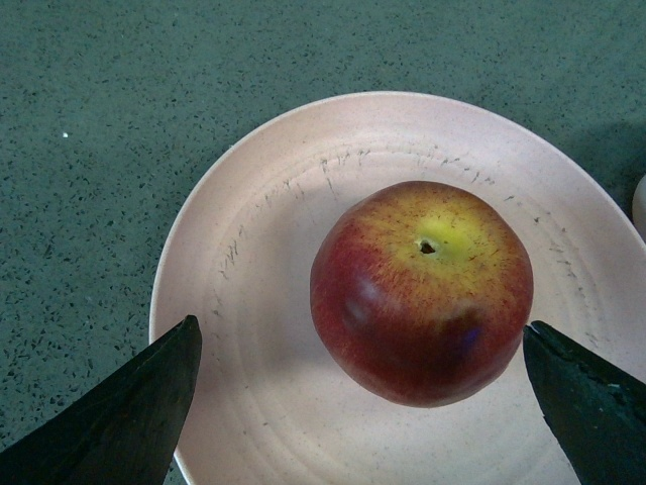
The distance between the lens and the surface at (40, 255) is 18 centimetres.
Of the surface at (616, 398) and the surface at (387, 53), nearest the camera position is the surface at (616, 398).
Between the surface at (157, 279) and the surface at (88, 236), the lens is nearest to the surface at (157, 279).
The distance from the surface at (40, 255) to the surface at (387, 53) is 24 centimetres.
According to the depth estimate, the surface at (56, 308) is 17 centimetres from the camera.
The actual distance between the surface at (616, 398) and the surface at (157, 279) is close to 15 centimetres.
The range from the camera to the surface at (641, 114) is 27 centimetres.
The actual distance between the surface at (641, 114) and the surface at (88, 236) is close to 34 centimetres.
